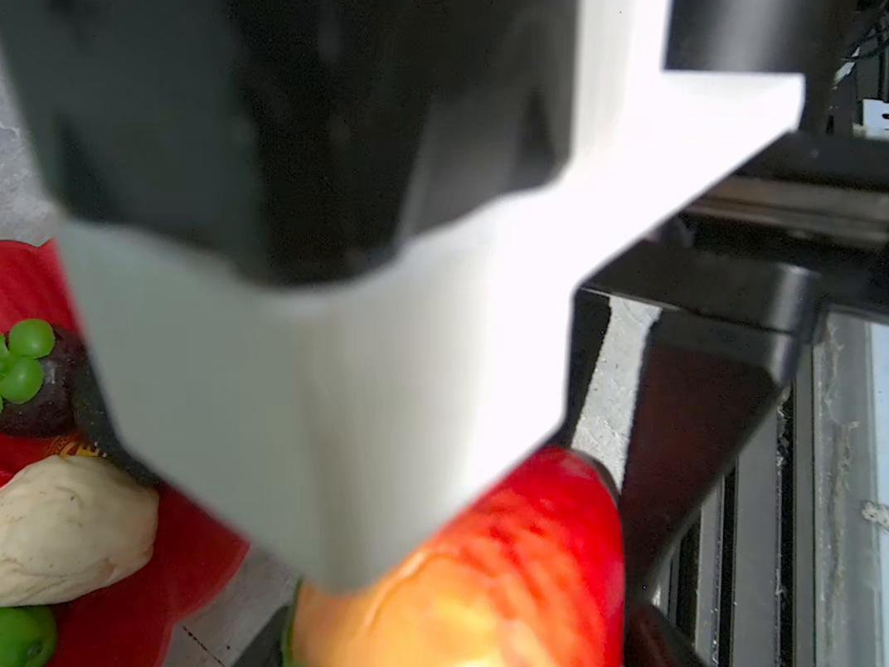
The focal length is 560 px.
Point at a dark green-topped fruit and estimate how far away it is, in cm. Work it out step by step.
Location: (16, 391)
Endpoints: (20, 436), (27, 320)
Apparent span = sqrt((27 - 20)^2 + (436 - 320)^2) = 116 px
Actual span: about 5.8 cm
Distance = focal length * actual span / apparent span = 560 * 5.8 / 116 = 28.0 cm
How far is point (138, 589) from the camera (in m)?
0.288
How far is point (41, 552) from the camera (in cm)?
25.2
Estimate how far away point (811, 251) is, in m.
0.085
